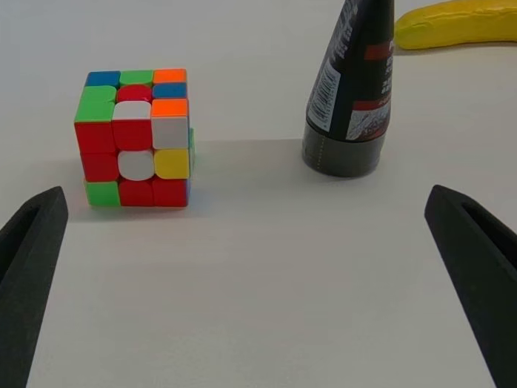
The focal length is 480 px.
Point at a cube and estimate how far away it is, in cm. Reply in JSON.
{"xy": [132, 115], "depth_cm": 23.3}
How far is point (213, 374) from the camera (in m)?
0.19
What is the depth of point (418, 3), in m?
0.53
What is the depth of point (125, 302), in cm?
21.8
